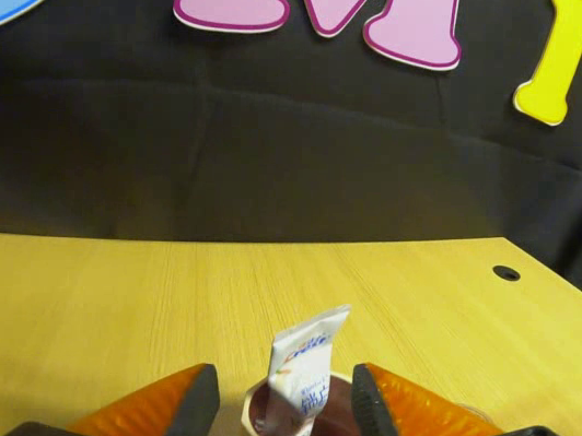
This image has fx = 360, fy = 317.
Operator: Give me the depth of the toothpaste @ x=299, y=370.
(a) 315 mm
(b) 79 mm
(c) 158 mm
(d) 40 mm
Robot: c
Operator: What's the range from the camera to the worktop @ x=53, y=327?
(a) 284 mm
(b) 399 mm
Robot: a
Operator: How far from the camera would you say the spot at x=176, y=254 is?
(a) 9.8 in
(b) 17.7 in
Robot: b
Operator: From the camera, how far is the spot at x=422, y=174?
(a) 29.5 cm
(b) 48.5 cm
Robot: b
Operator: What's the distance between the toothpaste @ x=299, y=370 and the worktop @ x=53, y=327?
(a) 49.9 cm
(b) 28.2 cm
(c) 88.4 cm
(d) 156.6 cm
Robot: b
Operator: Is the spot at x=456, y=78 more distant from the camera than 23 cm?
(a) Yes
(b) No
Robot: a
